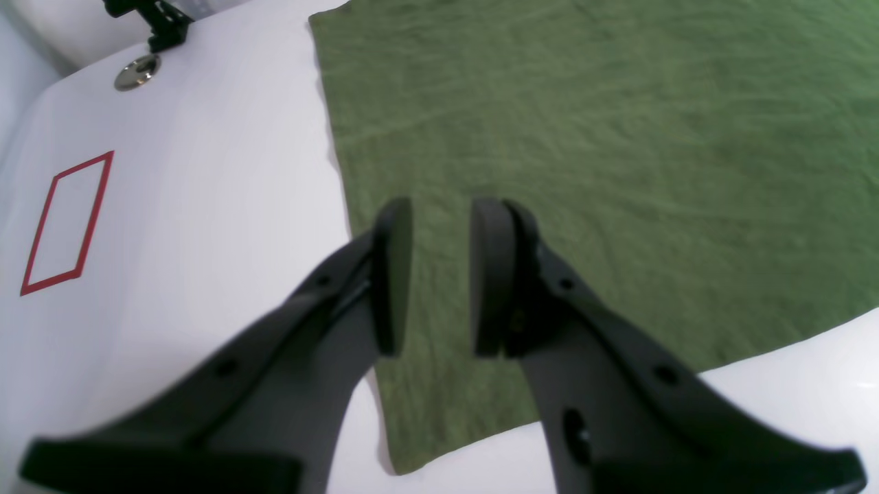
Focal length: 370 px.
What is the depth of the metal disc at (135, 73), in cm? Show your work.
True size ≈ 6.8 cm
Opposite edges: (115, 89), (158, 58)
Size in the image = sqrt((158 - 115)^2 + (89 - 58)^2) = 53 px
Depth = focal length * true size / size in the image = 370 * 6.8 / 53 = 47.5 cm
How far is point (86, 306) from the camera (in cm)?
33.0
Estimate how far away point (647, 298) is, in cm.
22.6
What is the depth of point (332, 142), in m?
0.344
